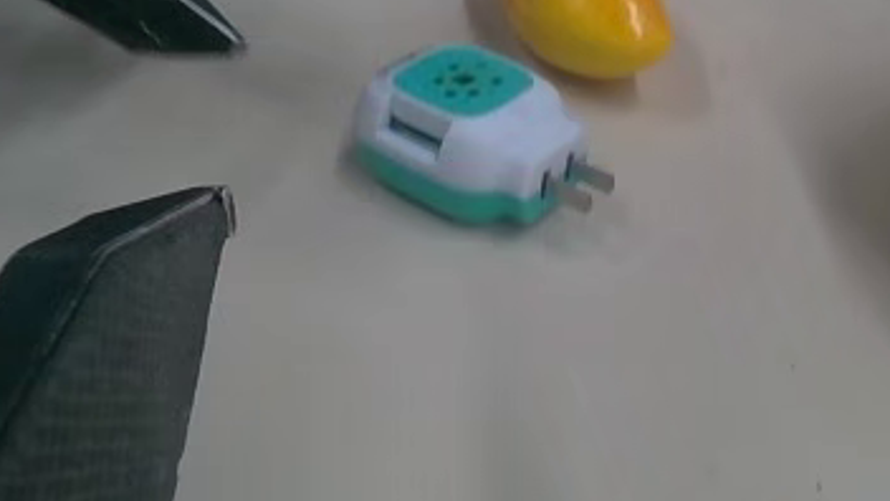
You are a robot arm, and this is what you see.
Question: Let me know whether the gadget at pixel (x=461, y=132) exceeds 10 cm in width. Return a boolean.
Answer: False

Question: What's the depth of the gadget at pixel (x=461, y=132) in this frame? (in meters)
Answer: 0.270

